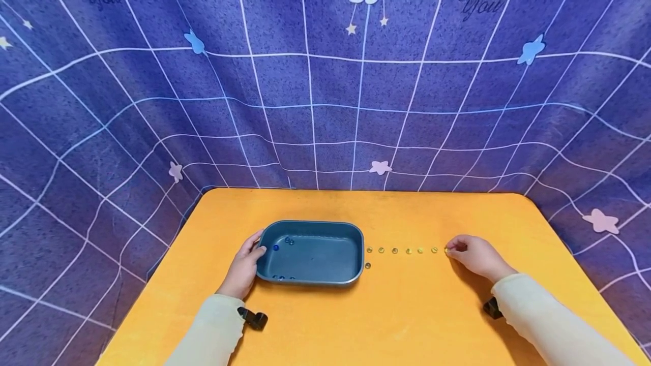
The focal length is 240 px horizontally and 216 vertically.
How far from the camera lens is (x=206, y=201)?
29.81 inches

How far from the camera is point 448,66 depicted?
432 millimetres

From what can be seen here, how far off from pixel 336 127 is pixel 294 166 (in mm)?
179

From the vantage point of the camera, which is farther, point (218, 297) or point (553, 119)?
point (553, 119)

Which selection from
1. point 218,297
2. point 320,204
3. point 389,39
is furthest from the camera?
point 320,204

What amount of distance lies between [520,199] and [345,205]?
50.5cm

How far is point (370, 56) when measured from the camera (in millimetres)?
427

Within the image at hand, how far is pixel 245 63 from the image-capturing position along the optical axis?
453mm

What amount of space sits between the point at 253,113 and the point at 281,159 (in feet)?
0.513

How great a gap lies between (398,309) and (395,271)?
0.294 feet

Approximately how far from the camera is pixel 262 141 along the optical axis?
651 mm

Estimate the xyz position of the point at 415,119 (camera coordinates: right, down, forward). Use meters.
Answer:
(0.182, -0.153, 0.528)

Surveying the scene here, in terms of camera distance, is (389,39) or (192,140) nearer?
(389,39)

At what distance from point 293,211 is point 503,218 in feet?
1.885

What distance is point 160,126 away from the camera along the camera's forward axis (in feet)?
1.969

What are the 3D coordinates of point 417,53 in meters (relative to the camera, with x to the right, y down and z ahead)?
(0.147, -0.247, 0.416)

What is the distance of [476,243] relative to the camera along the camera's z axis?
512 millimetres

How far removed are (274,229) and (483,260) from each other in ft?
1.518

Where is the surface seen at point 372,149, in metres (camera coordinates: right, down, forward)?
(0.104, -0.097, 0.626)

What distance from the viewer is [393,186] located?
2.456 ft

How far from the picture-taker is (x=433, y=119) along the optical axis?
20.54 inches

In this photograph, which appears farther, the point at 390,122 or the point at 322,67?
the point at 390,122

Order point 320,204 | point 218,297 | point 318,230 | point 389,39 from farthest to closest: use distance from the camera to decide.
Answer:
point 320,204
point 318,230
point 218,297
point 389,39
